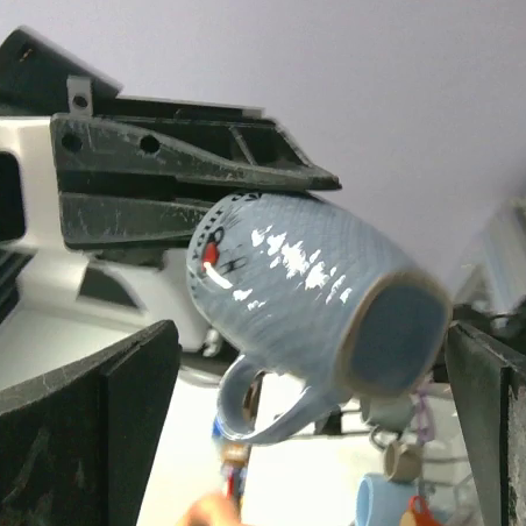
the mug at (x=404, y=457)_width: 6.8 centimeters
distance the grey-blue cup at (x=318, y=299) to the mug at (x=404, y=457): 72.8 centimeters
the grey-blue cup at (x=318, y=299) depth: 12.3 centimeters
